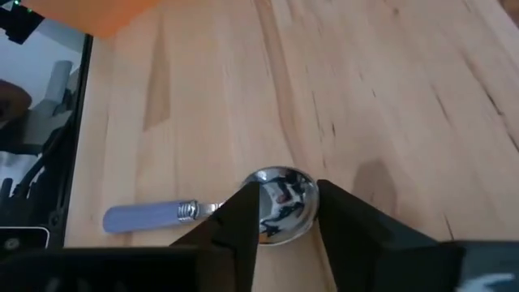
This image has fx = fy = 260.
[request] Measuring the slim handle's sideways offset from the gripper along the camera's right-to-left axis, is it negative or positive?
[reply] positive
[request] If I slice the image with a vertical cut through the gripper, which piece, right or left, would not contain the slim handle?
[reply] right
